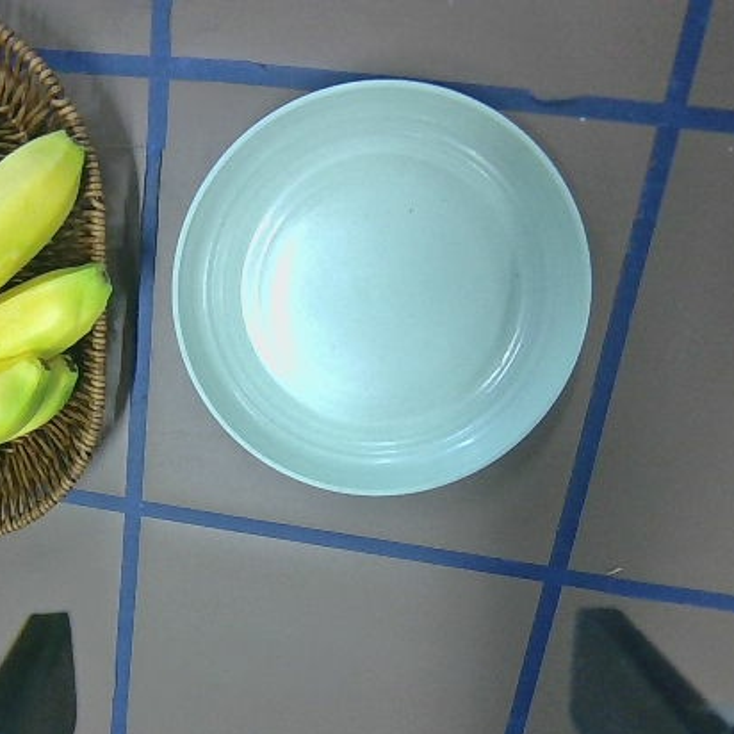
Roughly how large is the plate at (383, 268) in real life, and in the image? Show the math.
Real span ≈ 19.6 cm
Edges: (173, 287), (590, 287)
Apparent span = 590 - 173 = 417 px
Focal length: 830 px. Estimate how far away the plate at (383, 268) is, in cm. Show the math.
Distance from the camera = focal length * real span / apparent span = 830 * 19.6 / 417 = 39.0 cm
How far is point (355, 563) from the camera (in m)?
0.468
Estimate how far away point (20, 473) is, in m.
0.459
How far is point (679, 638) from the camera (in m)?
0.452
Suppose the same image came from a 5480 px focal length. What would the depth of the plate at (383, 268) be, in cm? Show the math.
Distance from the camera = focal length * real span / apparent span = 5480 * 19.6 / 417 = 257.6 cm
